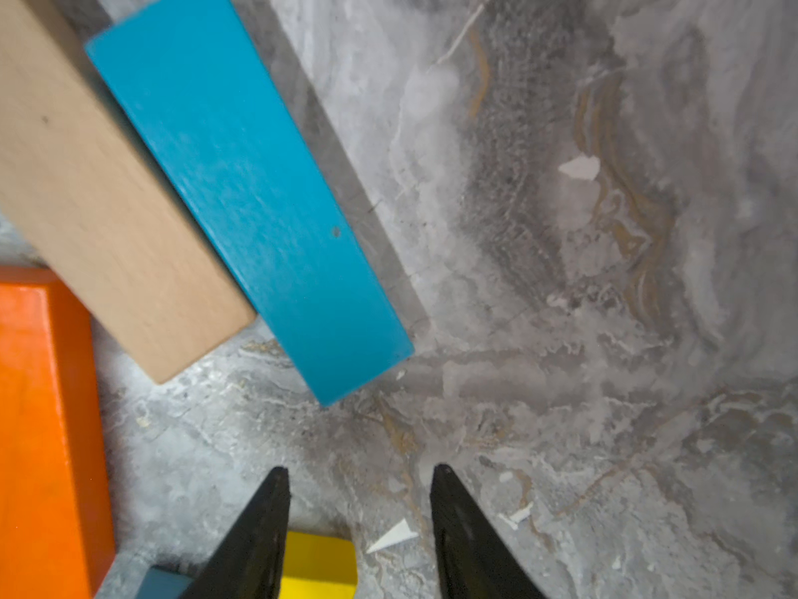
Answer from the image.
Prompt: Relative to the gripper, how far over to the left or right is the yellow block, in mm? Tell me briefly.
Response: Approximately 15 mm to the left.

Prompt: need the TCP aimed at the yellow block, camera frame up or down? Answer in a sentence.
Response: Shift down, then it points at the yellow block.

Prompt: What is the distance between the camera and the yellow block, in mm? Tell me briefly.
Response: 110 mm, roughly.

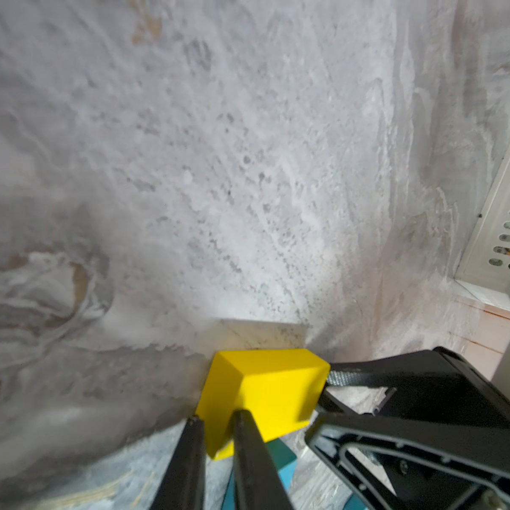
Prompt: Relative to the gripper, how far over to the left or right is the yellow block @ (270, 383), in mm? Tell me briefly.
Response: Approximately 18 mm to the right.

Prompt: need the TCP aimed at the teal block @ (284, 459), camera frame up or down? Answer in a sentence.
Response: Shift down, then it points at the teal block @ (284, 459).

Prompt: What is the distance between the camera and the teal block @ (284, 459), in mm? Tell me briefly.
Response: 129 mm, roughly.

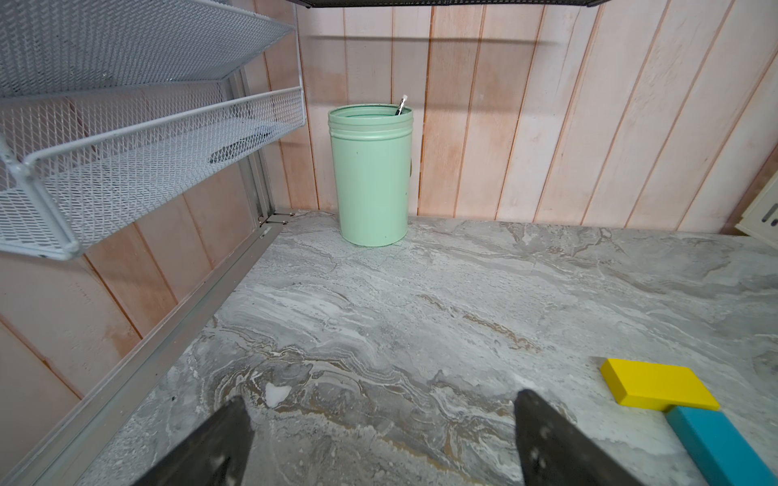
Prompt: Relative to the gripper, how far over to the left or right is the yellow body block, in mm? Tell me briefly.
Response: Approximately 204 mm to the right.

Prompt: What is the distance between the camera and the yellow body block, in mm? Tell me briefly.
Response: 208 mm, roughly.

